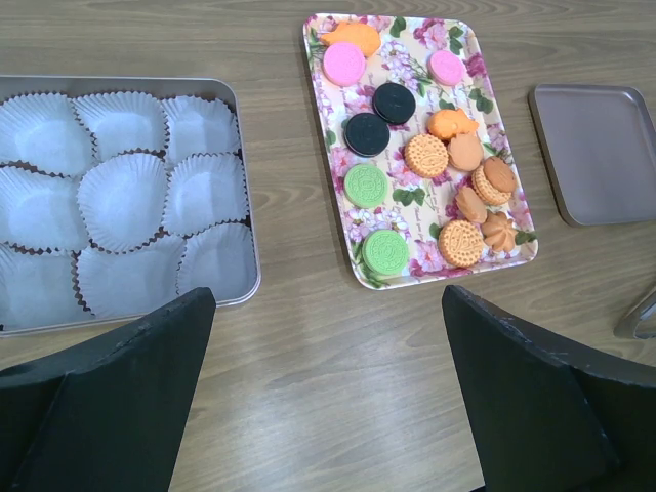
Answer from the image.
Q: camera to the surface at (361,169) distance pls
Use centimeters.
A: 39 centimeters.
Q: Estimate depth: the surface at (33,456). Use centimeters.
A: Roughly 6 centimeters.
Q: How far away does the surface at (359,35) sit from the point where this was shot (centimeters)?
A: The surface at (359,35) sits about 42 centimeters away.
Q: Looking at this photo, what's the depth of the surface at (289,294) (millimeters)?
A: The camera is 357 millimeters from the surface at (289,294).
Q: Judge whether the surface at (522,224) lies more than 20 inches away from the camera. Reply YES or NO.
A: NO
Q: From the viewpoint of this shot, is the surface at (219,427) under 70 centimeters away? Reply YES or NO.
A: YES
